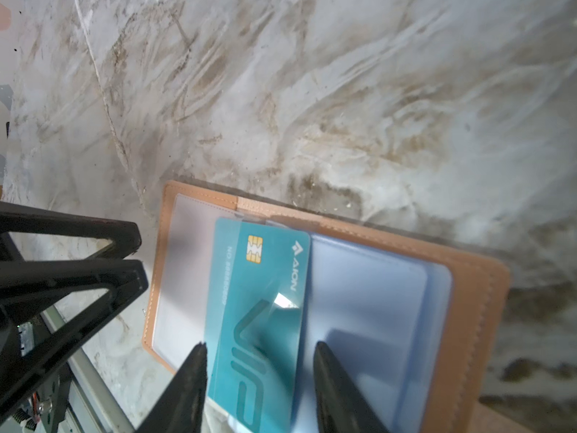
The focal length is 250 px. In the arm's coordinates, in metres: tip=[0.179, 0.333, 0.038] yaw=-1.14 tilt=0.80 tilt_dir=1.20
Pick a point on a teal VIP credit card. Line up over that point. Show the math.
Teal VIP credit card: at (256, 295)
Going straight down, the gripper lands at: (275, 345)
Error right in the picture ≈ -0.010 m
Error up in the picture ≈ 0.018 m
Picture right, in the arm's axes = (cos(yaw), sin(yaw)) = (cos(-1.14), sin(-1.14)) = (0.418, -0.909)
Picture up, in the arm's axes = (-sin(yaw), cos(yaw)) = (0.909, 0.418)
Move = error right × picture right + error up × picture up = -0.010 × (0.418, -0.909) + 0.018 × (0.909, 0.418) = (0.012, 0.017) m
Target = tip + move = (0.179, 0.333) + (0.012, 0.017) = (0.191, 0.350) m
Distance to move = √(0.012² + 0.017²) = 0.021 m
Lined up already (within 0.02 m)? 0.021 ≥ 0.02, so no
